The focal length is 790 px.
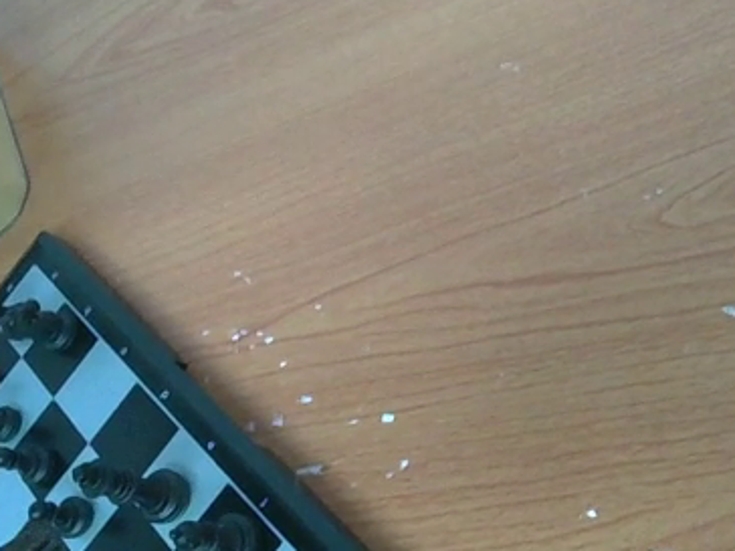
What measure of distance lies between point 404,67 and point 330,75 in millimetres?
36

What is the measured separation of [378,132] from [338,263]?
0.194ft

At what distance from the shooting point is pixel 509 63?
0.316 metres

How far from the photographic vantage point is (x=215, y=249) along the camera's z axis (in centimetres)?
34.3

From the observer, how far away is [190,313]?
1.096 ft

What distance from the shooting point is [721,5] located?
287 mm

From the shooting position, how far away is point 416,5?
0.348m

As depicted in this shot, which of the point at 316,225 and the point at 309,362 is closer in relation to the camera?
the point at 309,362

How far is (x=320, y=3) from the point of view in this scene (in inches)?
14.76

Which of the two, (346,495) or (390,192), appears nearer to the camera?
(346,495)

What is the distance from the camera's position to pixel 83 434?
0.311m

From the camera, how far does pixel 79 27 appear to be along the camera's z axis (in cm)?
45.2

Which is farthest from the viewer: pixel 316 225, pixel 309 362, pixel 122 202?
pixel 122 202

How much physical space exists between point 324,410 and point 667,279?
0.127 meters

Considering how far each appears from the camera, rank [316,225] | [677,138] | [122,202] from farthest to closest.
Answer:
[122,202], [316,225], [677,138]

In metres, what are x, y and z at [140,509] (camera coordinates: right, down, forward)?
(-0.083, 0.086, 0.284)

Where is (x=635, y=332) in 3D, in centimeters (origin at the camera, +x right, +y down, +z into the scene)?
(8.5, 1.8, 25.4)

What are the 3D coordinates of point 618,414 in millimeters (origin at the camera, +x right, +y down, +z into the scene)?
(78, 43, 246)

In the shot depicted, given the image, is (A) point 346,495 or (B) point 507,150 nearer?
(A) point 346,495

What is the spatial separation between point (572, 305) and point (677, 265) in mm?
35

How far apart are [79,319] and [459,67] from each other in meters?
0.192

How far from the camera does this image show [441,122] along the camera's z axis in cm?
31.8

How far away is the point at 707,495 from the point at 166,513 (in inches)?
6.94
